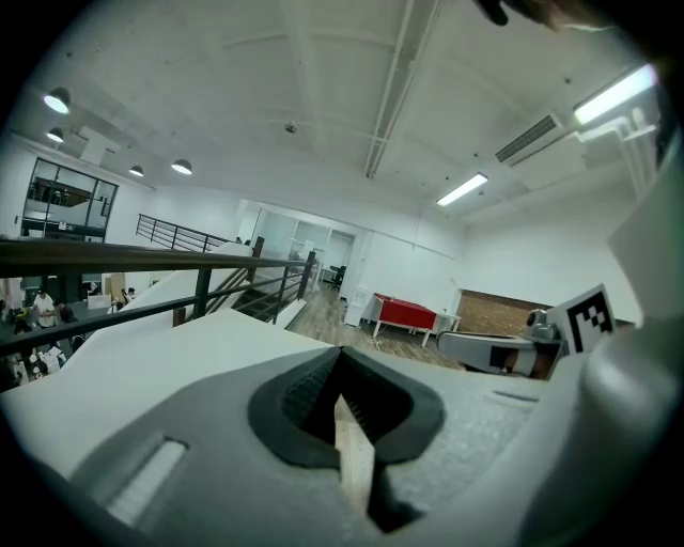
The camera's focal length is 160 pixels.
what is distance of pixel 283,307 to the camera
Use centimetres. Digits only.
277.6
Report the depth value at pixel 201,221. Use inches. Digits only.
144.5
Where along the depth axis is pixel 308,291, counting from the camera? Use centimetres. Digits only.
538.5
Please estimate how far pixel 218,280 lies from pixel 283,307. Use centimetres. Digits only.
135.8
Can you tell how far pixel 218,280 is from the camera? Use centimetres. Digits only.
259.2
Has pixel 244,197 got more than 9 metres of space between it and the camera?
no
